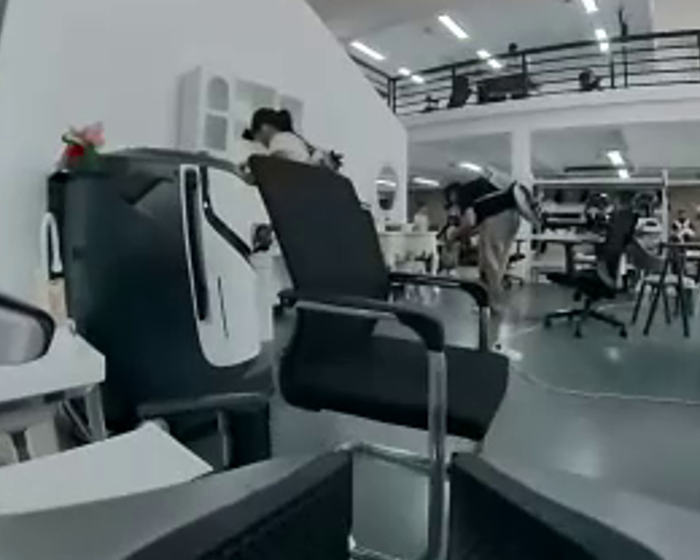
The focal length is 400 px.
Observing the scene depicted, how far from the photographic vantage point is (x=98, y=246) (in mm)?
1265

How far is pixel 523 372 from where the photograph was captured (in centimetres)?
205.0

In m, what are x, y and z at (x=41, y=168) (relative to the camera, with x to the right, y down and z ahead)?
(-1.218, -0.416, 1.393)

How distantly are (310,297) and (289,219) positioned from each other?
0.222 m

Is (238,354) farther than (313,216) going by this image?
Yes

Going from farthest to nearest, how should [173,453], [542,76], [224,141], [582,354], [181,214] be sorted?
[542,76], [224,141], [582,354], [181,214], [173,453]

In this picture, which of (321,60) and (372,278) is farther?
(321,60)

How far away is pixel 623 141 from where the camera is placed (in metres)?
4.967

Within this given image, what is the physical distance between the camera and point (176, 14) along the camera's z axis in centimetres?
239.7

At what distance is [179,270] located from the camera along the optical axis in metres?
1.392

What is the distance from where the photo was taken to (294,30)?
319.6 cm

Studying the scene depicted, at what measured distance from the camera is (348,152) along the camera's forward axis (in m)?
3.817

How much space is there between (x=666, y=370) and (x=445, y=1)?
6.217 m

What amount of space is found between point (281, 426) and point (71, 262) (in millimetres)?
978

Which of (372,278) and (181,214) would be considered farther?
(181,214)

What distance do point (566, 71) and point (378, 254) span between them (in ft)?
18.117

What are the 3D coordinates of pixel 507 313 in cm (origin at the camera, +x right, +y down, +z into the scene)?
(137.9, 30.8, 341.5)

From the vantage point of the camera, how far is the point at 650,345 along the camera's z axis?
2.286 meters

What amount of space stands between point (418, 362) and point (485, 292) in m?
0.306

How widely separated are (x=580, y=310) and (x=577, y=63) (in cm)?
421.4

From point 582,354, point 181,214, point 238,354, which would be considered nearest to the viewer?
point 181,214

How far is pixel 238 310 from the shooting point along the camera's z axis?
157.6 cm

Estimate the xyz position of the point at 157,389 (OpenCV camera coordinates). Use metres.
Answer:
(-0.672, 0.381, 1.362)
